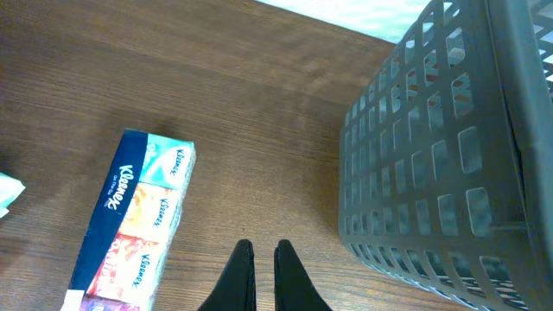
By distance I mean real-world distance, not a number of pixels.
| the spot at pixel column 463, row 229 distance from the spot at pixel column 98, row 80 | 16 inches |
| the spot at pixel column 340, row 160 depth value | 16 inches |
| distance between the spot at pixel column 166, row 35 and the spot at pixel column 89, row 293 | 13 inches |
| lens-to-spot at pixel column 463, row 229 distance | 6 inches |
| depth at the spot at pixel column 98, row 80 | 14 inches |
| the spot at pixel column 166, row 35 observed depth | 16 inches |
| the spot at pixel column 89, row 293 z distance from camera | 10 inches |
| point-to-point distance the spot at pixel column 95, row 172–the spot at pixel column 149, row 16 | 9 inches |
